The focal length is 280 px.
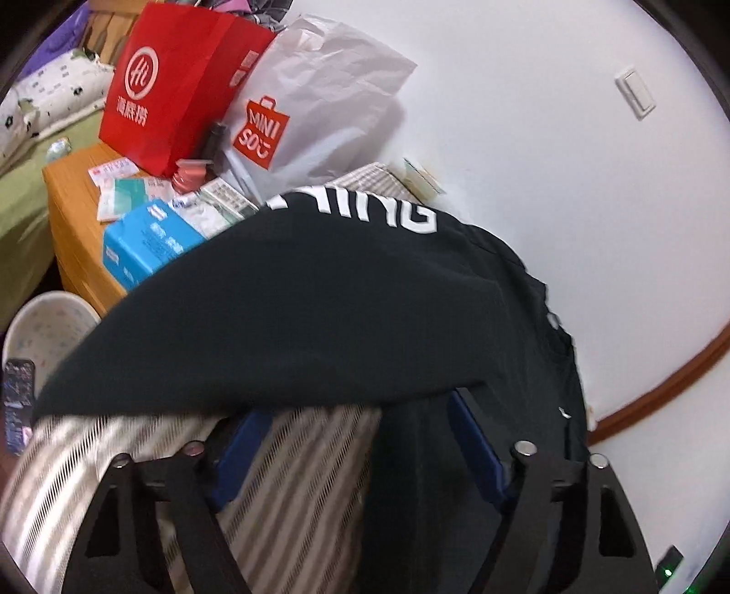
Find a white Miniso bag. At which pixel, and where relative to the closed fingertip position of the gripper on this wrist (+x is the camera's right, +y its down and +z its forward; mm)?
[310, 101], offset (-62, -307, 152)

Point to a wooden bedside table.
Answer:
(73, 229)

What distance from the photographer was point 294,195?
0.666 ft

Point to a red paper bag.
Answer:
(178, 87)

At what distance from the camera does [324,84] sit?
0.269 meters

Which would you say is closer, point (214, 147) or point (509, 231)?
point (214, 147)

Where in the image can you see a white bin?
[41,329]

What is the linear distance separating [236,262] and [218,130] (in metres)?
0.334

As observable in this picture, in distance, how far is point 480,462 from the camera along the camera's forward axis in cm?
7.7

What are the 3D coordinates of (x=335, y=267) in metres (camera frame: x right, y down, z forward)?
(-0.015, -0.030, 0.177)

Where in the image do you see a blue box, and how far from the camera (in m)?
(146, 247), 0.202 m

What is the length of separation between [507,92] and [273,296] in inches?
18.57

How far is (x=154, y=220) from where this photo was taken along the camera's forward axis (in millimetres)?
218

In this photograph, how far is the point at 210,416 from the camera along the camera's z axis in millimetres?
93

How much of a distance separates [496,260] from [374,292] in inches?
12.06

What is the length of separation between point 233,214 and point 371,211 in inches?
7.85

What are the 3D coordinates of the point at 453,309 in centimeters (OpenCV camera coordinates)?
(7.5, -0.4, 21.9)

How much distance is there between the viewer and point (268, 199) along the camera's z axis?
37.9 centimetres

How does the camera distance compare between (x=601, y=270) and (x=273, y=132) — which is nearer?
(x=273, y=132)

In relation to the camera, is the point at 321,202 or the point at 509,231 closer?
the point at 321,202

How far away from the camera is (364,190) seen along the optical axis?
286 millimetres

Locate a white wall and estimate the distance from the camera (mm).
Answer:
[570,160], 323 mm

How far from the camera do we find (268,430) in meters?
0.101
